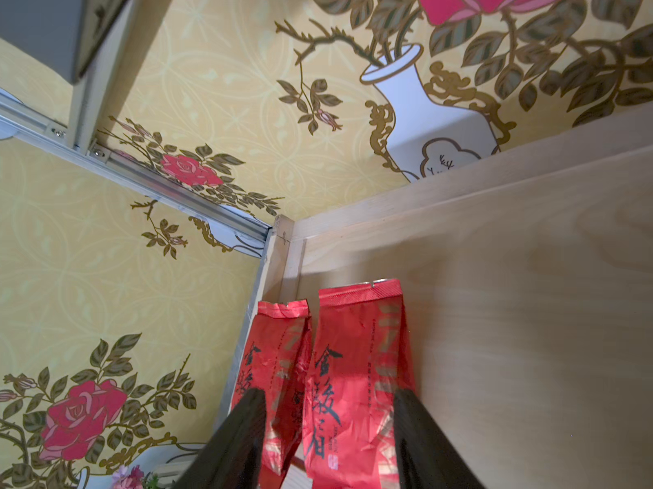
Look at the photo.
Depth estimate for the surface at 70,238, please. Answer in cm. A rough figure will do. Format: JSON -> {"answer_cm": 51}
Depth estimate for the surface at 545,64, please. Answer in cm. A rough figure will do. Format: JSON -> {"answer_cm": 24}
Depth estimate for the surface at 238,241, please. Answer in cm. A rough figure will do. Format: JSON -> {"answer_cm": 75}
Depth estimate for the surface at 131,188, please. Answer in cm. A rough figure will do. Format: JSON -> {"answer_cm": 58}
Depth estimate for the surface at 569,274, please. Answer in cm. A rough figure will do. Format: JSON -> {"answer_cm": 11}
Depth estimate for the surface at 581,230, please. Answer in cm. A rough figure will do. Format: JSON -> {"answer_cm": 11}
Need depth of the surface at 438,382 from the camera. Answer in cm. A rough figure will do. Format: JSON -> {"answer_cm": 13}
